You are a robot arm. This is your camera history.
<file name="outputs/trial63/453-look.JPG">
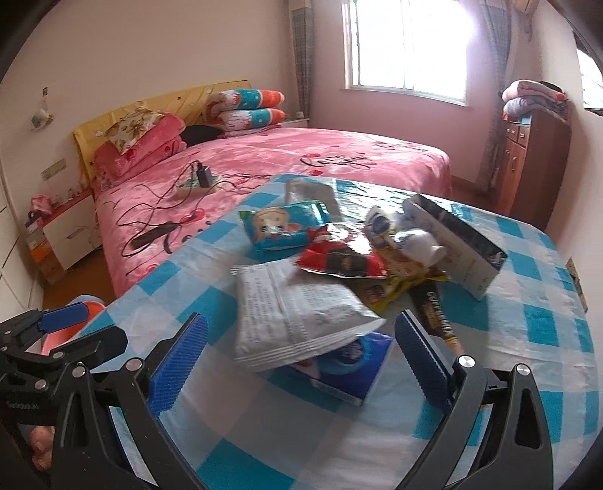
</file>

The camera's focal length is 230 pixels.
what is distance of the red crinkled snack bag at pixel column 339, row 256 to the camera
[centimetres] 19.2 cm
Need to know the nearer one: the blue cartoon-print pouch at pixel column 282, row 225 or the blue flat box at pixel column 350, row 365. the blue flat box
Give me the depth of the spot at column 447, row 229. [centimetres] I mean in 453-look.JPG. 19.8 cm
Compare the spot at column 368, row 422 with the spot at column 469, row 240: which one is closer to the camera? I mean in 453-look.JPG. the spot at column 368, row 422
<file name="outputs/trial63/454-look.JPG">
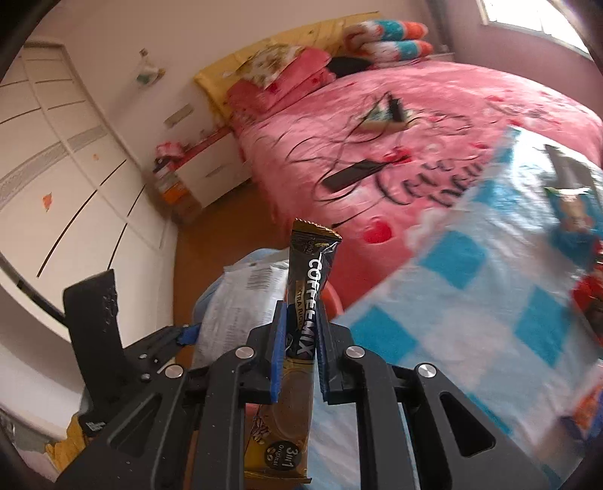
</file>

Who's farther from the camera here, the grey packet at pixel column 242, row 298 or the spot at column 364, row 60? the spot at column 364, row 60
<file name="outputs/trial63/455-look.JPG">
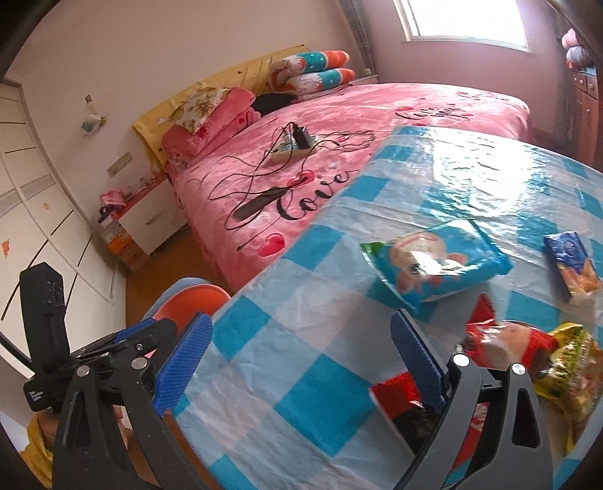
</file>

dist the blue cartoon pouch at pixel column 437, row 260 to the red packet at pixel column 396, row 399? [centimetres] 9.6 cm
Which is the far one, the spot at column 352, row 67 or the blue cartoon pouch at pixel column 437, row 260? the spot at column 352, row 67
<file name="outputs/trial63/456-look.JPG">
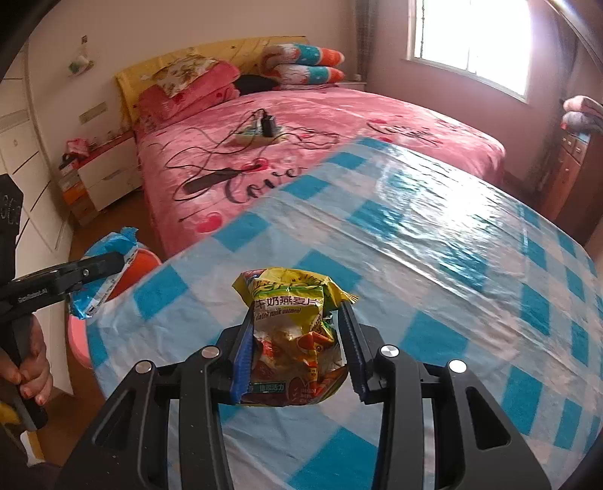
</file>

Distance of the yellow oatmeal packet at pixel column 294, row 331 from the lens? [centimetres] 9.6 cm
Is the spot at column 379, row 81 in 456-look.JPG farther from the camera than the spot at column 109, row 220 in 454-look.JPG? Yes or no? yes
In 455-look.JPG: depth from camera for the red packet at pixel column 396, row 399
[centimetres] 10.5 cm
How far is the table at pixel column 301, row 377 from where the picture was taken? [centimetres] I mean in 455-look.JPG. 14.6 cm
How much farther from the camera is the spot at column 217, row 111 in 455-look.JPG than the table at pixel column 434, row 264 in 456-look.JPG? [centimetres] 105.6 cm
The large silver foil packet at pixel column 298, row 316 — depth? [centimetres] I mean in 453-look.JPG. 14.5 cm
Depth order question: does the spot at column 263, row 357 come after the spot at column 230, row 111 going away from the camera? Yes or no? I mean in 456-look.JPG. no
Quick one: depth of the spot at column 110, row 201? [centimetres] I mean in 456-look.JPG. 127.2 cm
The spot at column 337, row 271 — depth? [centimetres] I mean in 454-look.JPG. 36.9 cm
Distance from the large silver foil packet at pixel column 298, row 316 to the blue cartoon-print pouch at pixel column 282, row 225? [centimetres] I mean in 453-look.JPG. 14.7 cm
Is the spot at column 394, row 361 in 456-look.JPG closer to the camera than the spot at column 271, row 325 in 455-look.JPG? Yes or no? yes
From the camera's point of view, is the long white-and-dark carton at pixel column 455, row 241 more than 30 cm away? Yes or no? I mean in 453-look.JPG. no
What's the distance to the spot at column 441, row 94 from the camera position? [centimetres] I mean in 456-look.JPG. 172.1 cm
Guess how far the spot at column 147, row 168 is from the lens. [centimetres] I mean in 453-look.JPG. 125.5 cm
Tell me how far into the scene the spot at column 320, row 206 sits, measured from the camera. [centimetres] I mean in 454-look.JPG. 45.7 cm
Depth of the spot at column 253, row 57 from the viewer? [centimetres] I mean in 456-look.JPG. 154.6 cm
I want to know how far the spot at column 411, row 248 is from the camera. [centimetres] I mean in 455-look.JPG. 15.4 cm
